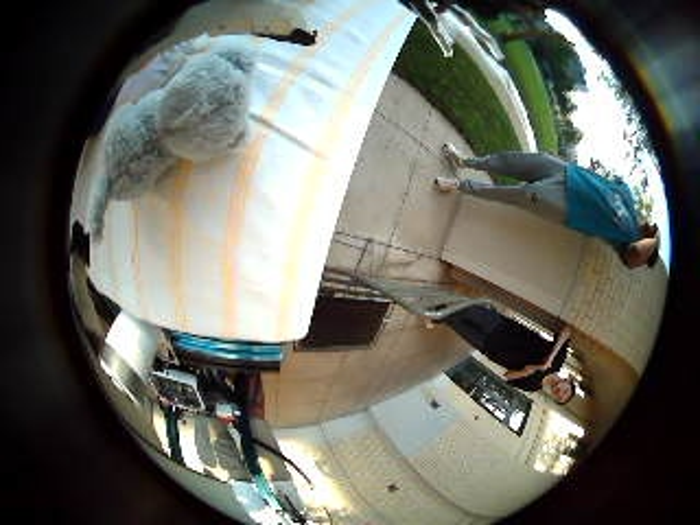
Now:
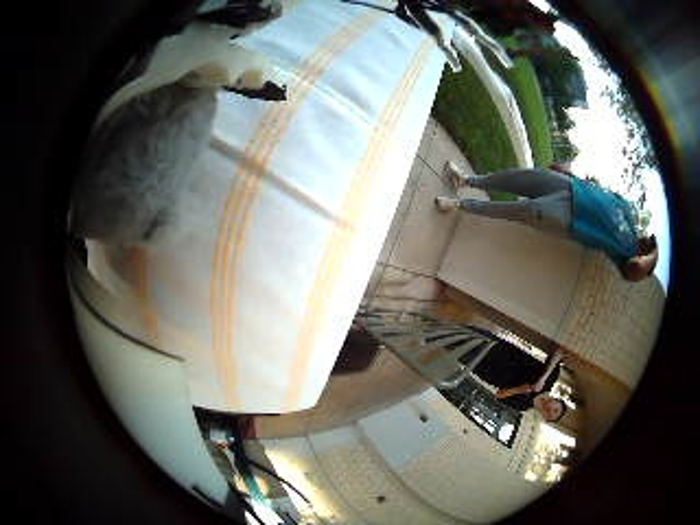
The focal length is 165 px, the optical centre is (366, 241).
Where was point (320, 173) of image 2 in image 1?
[303, 123]
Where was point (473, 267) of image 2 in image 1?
[476, 247]
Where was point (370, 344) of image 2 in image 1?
[375, 320]
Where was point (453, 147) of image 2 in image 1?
[451, 129]
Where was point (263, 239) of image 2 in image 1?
[267, 161]
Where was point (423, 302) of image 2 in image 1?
[428, 284]
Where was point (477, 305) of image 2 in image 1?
[483, 285]
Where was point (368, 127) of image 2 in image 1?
[335, 95]
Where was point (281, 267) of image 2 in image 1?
[277, 180]
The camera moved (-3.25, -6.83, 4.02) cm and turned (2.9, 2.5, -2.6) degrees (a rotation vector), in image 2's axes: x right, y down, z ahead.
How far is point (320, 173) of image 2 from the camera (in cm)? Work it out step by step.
Same point in image 1: (303, 123)
Lens distortion: too large to triangulate
Depth by eye ≈ 9.1 cm
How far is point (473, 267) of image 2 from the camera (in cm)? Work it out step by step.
Same point in image 1: (476, 247)
Lens distortion: too large to triangulate
Depth by eye ≈ 128.4 cm
